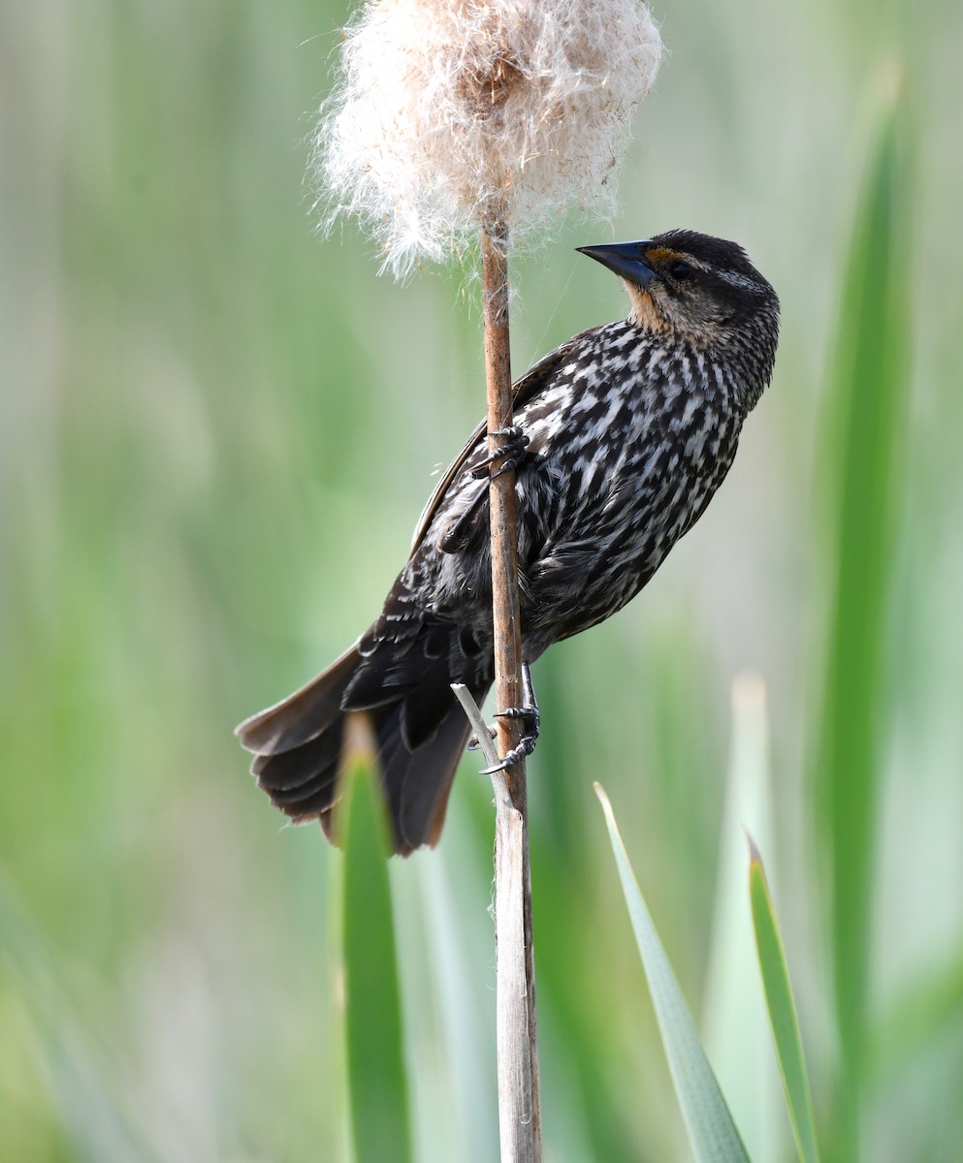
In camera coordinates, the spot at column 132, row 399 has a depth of 61.4 centimeters.
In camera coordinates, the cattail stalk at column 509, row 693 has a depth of 40.4 centimeters.
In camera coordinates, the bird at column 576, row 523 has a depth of 48.7 centimeters.
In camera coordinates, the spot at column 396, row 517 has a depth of 54.7 centimeters.
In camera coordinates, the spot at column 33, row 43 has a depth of 60.6 centimeters.
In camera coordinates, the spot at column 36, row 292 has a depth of 61.9 centimeters.
